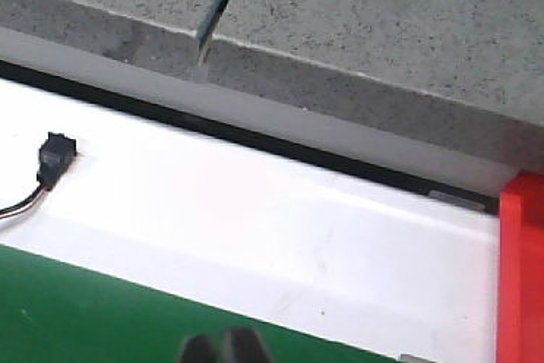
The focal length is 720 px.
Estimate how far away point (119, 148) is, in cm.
51.0
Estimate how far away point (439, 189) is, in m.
0.511
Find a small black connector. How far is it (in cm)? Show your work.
Position in the image: (59, 151)
Edges: (39, 182), (67, 136)
Size in pixels = √((67 − 39)² + (182 − 136)²) = 54 px
Real size ≈ 3.9 cm
Depth = focal length × real size / size in pixels = 720 × 3.9 / 54 = 52.0 cm
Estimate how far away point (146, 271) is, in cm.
44.5
